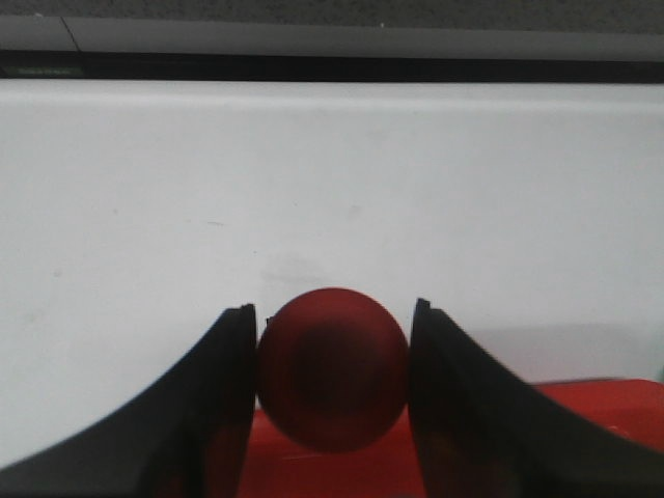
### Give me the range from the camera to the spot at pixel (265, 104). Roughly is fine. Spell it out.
thirty-two centimetres

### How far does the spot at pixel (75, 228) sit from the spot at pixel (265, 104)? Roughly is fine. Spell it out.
thirteen centimetres

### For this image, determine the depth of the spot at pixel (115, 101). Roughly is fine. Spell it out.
thirty centimetres

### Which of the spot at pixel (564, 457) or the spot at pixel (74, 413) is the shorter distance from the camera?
the spot at pixel (564, 457)

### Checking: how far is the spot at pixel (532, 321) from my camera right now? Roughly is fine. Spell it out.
twenty-nine centimetres

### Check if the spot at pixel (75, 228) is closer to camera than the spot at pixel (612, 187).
yes

